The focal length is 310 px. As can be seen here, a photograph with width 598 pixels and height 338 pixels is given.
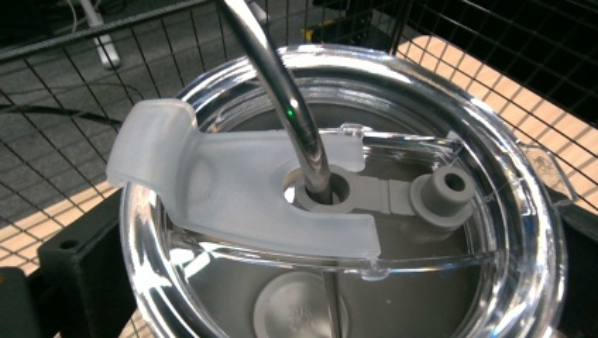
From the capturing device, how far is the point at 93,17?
144.7 cm

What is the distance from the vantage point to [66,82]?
128.4 cm

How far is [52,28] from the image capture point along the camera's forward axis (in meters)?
1.44

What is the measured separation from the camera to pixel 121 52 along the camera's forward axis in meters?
1.47

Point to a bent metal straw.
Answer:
[282, 92]
